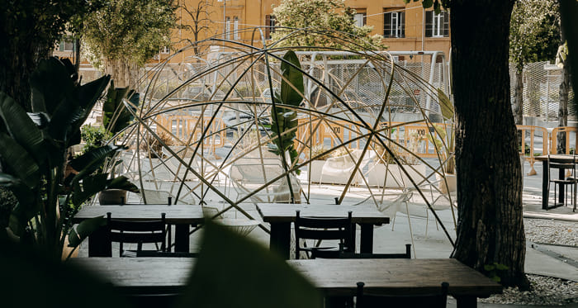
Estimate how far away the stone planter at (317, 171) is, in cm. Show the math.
Endpoints: (318, 160), (313, 182)
Real span ≈ 41.3 cm
Apparent span = √((318 - 313)² + (182 - 160)²) = 23 px
Focal length ≈ 610 px
Distance from the camera = focal length · real span / apparent span = 610 · 41.3 / 23 = 1095.3 cm
